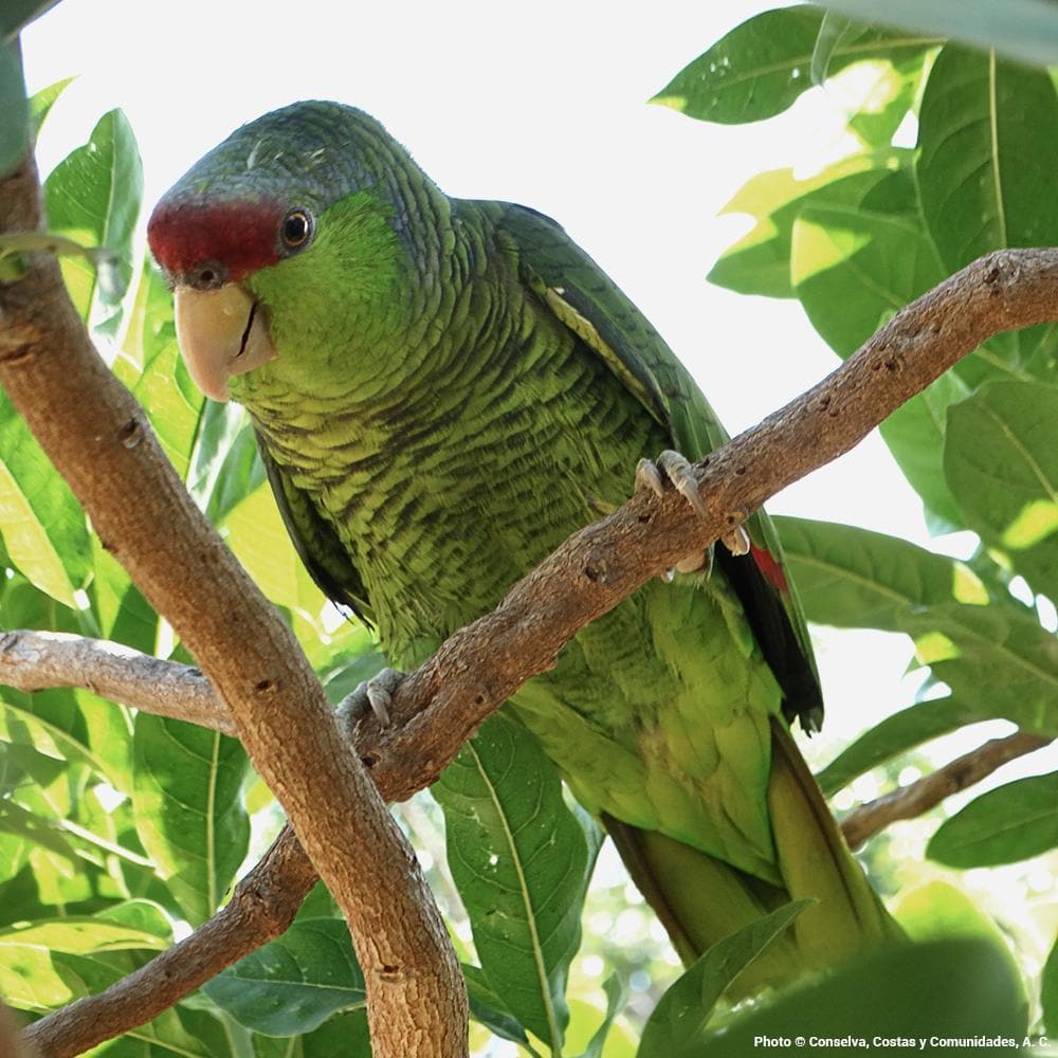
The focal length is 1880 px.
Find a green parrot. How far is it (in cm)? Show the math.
Location: (485, 476)
Edges: (237, 133), (859, 946)
Apparent span = sqrt((859 - 237)**2 + (946 - 133)**2) = 1024 px
Real span ~ 31.9 cm
Depth = focal length * real span / apparent span = 1880 * 31.9 / 1024 = 58.6 cm
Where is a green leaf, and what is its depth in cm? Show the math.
Location: (517, 870)
Edges: (492, 717), (552, 1047)
Apparent span = sqrt((552 - 492)**2 + (1047 - 717)**2) = 335 px
Real span ~ 9.7 cm
Depth = focal length * real span / apparent span = 1880 * 9.7 / 335 = 54.4 cm
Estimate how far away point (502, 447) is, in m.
0.57
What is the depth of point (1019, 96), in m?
0.56
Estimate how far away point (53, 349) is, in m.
0.36
